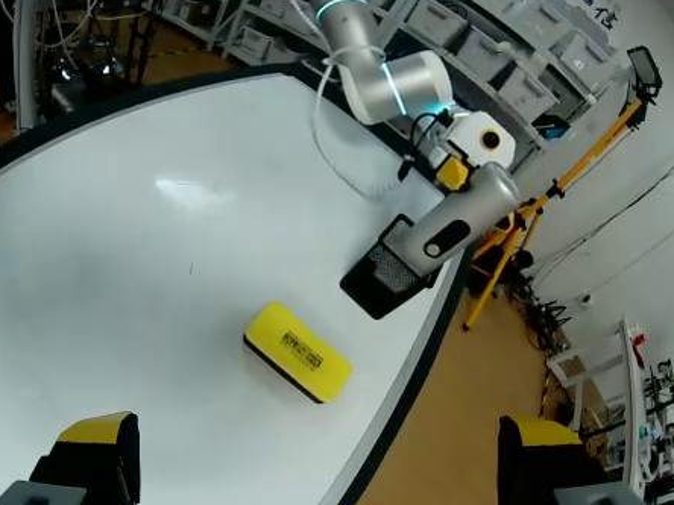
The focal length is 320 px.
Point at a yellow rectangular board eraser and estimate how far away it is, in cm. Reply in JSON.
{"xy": [316, 369], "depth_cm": 30.5}
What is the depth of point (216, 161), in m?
0.42
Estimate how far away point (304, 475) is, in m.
0.27
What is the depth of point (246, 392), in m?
0.29
